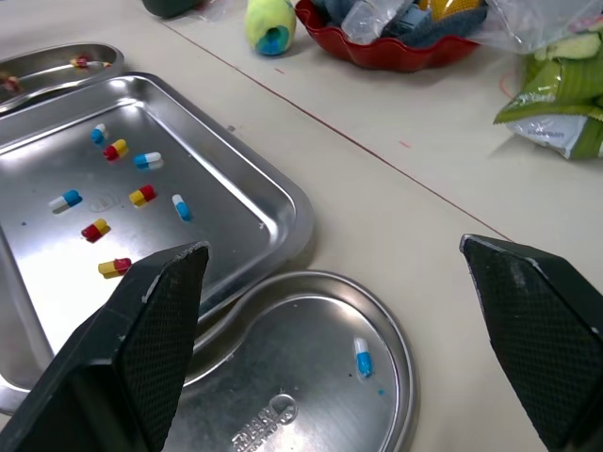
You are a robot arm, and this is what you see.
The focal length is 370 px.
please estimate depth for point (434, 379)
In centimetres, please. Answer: about 19.0 centimetres
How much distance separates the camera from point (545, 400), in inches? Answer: about 2.7 inches
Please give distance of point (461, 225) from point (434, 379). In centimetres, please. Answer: about 11.6 centimetres
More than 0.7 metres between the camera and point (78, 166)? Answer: no
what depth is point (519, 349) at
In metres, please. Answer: about 0.077 metres
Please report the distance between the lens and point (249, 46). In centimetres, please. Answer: about 46.2 centimetres
